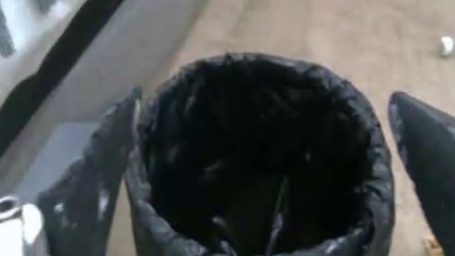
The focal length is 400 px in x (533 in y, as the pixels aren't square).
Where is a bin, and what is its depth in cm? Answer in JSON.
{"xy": [258, 197], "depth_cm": 55.4}
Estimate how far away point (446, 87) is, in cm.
90.9
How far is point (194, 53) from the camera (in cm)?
100.7
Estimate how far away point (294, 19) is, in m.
1.11
